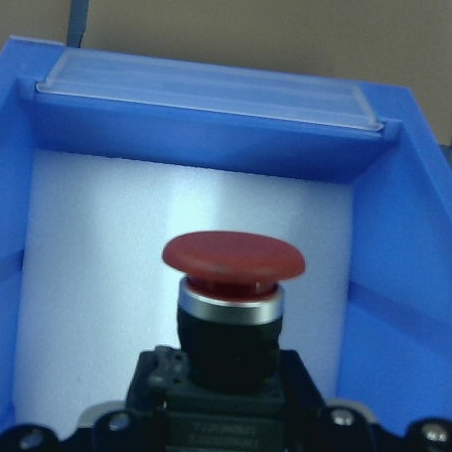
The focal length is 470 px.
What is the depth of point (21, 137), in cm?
22.0
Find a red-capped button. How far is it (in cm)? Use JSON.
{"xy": [224, 263], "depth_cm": 13.1}
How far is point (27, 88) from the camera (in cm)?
20.7
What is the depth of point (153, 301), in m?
0.257
